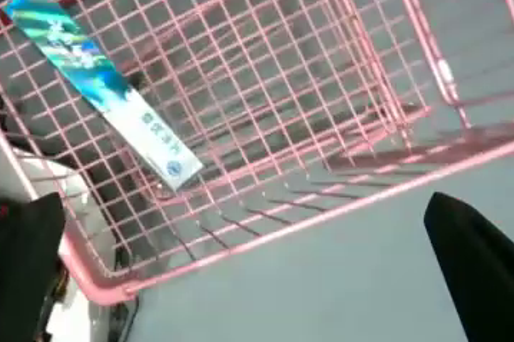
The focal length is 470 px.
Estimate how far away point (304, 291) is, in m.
1.062
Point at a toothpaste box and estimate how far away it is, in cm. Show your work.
Position in the image: (40, 17)
Opposite edges: (88, 99), (117, 72)
Size in pixels = sqrt((117 - 88)^2 + (99 - 72)^2) = 40 px
Real size ≈ 3.8 cm
Depth = focal length * real size / size in pixels = 470 * 3.8 / 40 = 44.6 cm
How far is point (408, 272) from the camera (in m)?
1.067
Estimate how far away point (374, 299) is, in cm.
107.5
